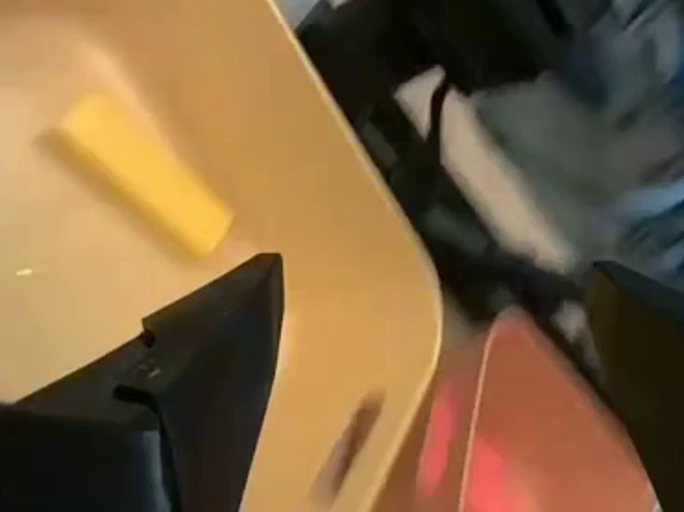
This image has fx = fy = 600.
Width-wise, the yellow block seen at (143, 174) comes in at 1.0 in.
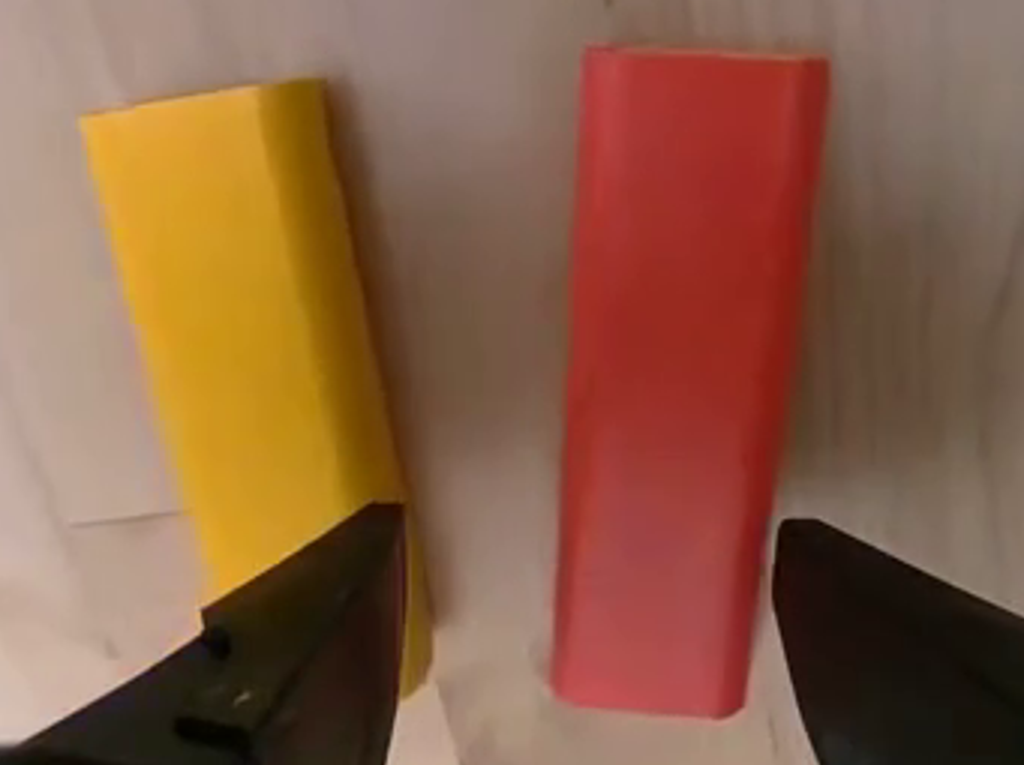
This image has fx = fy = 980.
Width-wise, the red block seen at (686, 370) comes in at 0.9 in.
